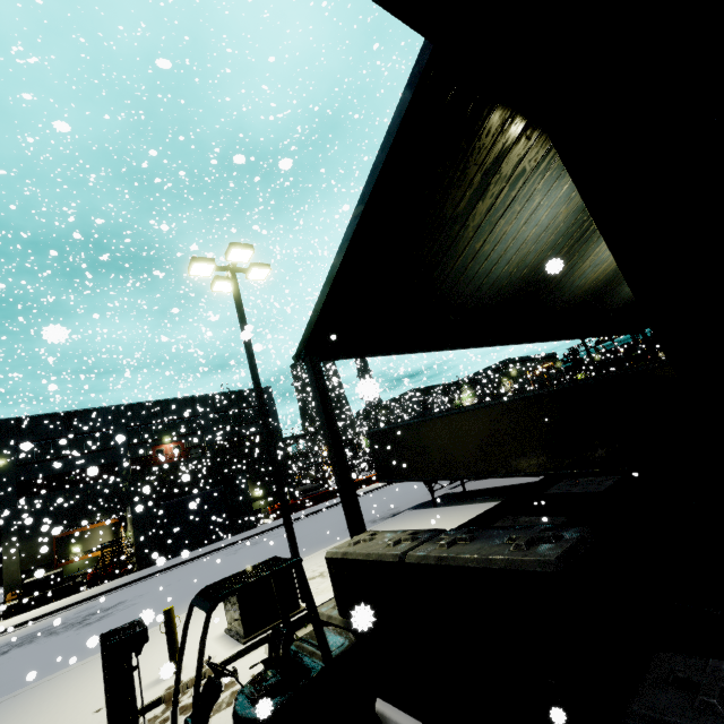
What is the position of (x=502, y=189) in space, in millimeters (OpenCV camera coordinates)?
(2705, -3314, 6953)

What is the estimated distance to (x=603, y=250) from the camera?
11125 mm

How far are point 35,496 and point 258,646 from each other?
34.8m

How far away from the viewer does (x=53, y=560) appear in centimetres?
2986

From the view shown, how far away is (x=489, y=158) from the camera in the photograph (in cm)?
623

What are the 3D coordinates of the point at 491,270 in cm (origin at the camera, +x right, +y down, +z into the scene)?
(318, -223, 888)

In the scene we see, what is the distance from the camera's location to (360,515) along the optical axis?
7.01 metres

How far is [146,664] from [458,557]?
882cm

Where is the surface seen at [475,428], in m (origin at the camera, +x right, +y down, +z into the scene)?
(4.45, 2.59, 14.16)

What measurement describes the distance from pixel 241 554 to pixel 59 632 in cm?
825

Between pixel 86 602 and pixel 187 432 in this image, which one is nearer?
pixel 86 602

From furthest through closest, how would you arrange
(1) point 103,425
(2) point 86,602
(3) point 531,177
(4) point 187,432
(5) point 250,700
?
(4) point 187,432 > (1) point 103,425 > (2) point 86,602 > (3) point 531,177 > (5) point 250,700

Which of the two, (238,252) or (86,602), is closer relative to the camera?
(238,252)

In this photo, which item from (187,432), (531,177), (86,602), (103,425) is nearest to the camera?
(531,177)

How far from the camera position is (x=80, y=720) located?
6539 millimetres

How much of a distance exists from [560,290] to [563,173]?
505cm

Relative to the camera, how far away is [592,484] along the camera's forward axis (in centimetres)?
1448

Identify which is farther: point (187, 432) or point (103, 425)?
point (187, 432)

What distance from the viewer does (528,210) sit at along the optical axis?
309 inches

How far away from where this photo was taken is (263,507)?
40.7 meters

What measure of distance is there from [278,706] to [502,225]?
336 inches

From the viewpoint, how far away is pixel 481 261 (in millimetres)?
8375

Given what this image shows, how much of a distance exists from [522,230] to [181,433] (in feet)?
130
